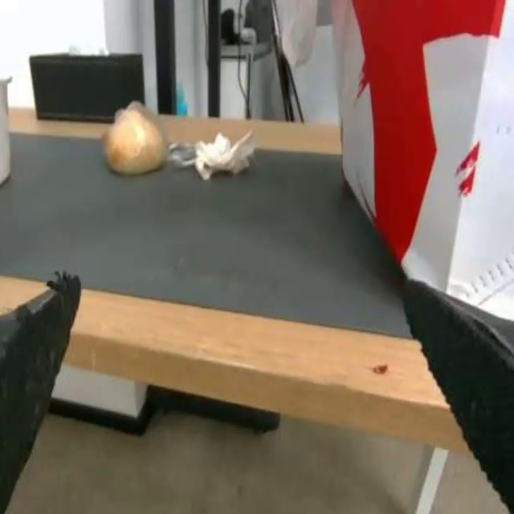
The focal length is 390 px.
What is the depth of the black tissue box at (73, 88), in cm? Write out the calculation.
Actual size ~ 22.9 cm
Opposite edges: (33, 88), (144, 88)
Size in the image = 144 - 33 = 111 px
Depth = focal length * actual size / size in the image = 390 * 22.9 / 111 = 80.5 cm
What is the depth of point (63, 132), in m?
0.731
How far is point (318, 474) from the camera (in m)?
1.152
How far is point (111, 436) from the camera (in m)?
1.260
